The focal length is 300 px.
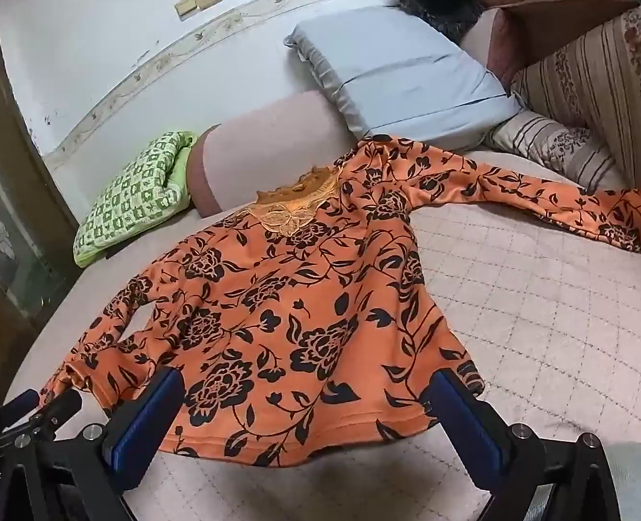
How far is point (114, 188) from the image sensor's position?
789 mm

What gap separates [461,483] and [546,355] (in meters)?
0.125

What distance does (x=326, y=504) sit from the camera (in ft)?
0.495

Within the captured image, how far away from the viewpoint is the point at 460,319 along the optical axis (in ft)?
0.821

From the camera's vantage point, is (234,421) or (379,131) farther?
(379,131)

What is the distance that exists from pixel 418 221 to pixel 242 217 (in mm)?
286

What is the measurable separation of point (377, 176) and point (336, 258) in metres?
0.180

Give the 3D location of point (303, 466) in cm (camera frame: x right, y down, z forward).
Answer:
(-1.1, 15.4, 18.0)

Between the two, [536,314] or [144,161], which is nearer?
[536,314]

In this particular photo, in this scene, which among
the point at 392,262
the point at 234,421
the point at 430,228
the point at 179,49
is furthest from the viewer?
the point at 179,49

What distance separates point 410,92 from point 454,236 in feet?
1.173

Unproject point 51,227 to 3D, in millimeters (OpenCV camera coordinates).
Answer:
(-1258, -186, 946)

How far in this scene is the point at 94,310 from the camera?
58.0cm

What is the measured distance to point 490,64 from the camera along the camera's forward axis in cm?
48.2

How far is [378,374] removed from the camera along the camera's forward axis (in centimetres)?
18.7

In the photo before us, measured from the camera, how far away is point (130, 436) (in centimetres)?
5.8

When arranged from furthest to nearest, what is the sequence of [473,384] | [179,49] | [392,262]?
[179,49] > [392,262] > [473,384]

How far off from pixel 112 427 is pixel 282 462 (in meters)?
0.154

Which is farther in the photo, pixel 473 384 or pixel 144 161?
pixel 144 161

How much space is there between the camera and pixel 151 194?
741 mm

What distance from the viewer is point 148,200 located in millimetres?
741

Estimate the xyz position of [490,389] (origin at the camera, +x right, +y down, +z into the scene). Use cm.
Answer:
(13.5, 9.8, 18.6)

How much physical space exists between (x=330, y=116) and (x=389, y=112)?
7.37 inches
